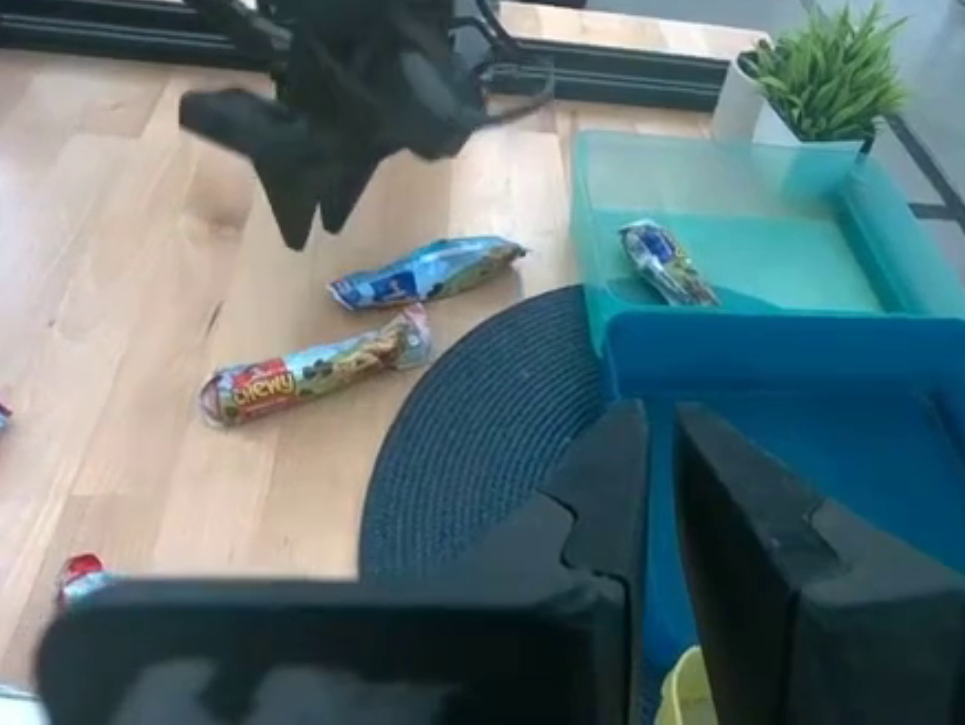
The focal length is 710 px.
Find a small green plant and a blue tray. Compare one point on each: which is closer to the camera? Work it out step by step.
Small green plant: pixel (822, 71), depth ≈ 56.4 cm
Blue tray: pixel (882, 401), depth ≈ 50.4 cm
Comparison: 50.4 < 56.4
Closer to the camera: blue tray
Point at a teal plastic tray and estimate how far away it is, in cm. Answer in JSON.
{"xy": [793, 224], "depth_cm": 63.1}
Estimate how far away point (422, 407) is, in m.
0.434
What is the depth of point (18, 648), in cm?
31.2
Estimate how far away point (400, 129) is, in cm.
39.3
